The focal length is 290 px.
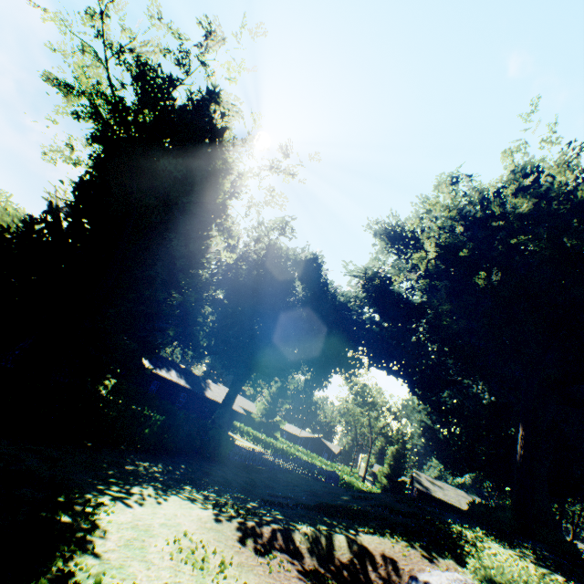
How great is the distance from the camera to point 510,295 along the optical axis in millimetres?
18234

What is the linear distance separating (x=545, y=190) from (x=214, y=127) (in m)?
24.0

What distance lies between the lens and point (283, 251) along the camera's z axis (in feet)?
125

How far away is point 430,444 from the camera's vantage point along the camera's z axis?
33.7 meters

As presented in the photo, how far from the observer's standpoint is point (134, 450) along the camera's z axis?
14633 mm

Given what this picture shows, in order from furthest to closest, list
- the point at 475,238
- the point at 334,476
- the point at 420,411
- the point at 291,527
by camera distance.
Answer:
the point at 420,411 > the point at 334,476 > the point at 475,238 > the point at 291,527

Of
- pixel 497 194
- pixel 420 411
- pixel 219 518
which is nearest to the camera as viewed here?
pixel 219 518

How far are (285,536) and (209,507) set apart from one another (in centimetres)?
248

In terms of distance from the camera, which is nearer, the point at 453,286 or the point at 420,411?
the point at 453,286

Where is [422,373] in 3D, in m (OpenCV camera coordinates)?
(12.59, 7.91, 28.28)

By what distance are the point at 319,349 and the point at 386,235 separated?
15.7 metres

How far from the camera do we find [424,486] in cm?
4019

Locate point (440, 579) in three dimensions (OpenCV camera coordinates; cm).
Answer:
(420, 816, 827)

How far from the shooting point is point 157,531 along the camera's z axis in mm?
6438

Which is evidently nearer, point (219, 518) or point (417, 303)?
point (219, 518)

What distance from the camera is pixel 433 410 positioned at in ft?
123

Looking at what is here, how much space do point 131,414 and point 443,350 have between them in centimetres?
2115

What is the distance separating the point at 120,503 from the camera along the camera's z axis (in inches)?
289

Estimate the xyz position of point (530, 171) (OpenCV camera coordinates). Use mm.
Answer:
(19408, -9834, 23750)

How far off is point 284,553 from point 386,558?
3566 millimetres

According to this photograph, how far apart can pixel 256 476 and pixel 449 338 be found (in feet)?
62.7

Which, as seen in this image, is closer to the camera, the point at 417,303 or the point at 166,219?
the point at 166,219

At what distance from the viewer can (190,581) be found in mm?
5105
